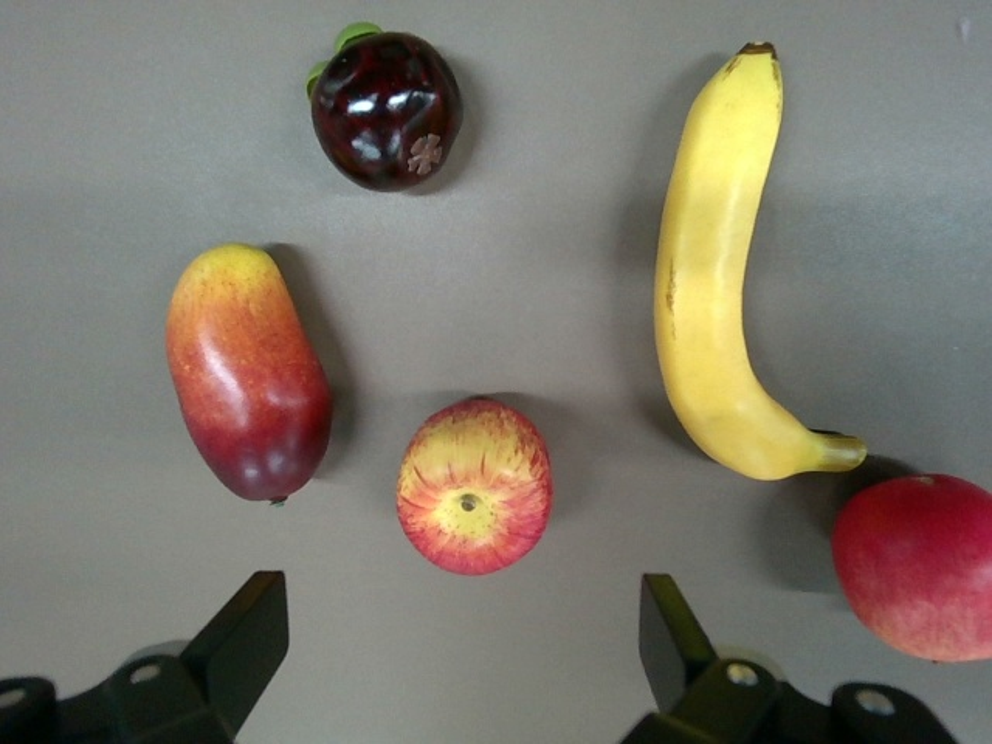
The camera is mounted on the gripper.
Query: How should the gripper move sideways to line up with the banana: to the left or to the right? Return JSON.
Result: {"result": "right"}
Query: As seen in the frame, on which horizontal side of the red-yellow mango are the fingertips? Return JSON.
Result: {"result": "right"}
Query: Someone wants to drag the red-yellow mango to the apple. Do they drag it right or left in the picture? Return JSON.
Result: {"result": "right"}
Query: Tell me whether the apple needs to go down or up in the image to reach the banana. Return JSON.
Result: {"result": "up"}
